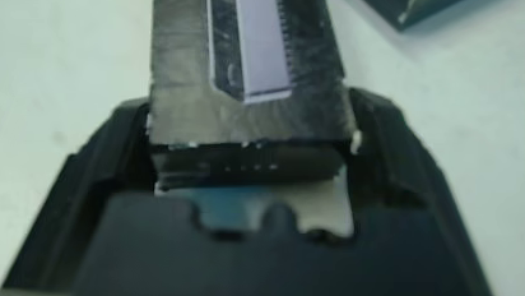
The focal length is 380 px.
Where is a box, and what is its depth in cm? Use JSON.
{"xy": [250, 105], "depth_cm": 9.4}
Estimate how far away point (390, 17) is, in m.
0.148
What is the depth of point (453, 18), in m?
0.153
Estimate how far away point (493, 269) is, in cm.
10.5
